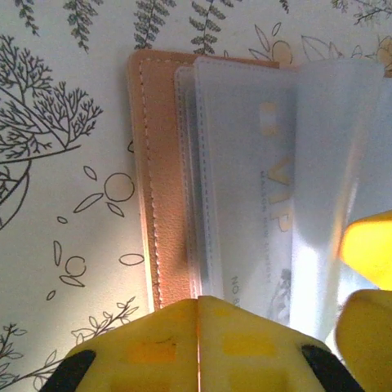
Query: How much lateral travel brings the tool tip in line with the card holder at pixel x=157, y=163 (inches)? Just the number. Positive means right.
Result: -0.5
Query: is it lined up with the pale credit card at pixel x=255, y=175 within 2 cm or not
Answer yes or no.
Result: No.
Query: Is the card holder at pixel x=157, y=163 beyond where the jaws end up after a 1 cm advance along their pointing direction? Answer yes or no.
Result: Yes.
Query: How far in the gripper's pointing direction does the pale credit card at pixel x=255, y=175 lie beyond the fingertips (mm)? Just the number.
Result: 31
